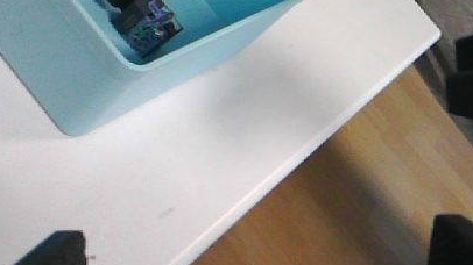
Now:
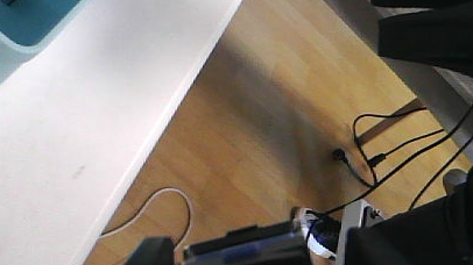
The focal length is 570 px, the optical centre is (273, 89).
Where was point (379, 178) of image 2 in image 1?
out of view
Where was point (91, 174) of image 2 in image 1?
[177, 219]
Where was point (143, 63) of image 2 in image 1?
[252, 133]
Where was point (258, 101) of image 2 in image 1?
[389, 246]
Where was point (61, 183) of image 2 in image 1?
[146, 217]
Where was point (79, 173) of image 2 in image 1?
[166, 214]
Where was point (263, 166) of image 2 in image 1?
out of view
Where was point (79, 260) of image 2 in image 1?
out of view
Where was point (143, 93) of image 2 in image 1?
[245, 159]
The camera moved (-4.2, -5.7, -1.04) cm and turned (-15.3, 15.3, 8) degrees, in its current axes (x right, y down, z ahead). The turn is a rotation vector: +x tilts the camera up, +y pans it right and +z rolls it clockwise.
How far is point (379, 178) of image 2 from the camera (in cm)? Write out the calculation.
Same point in image 1: out of view, so can't triangulate
Estimated depth ≈ 181.8 cm
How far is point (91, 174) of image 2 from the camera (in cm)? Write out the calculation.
Same point in image 1: (177, 219)
Lens distortion: small
Corrected for the turn = (177, 219) rotated by (15.3, -15.3, -8) degrees = (24, 92)
Disparity in y = 92 − 174 = -82 px
Pixels from centre = 92 − 89 = 3 px
Depth = (focal length × move down − pixels from centre × move ahead) / disparity = (570 × (-5.7) − 3 × (-1.04)) / (-82) = (-3249 − (-3.12)) / (-82) = -3245.88 / (-82) = 39.6 cm
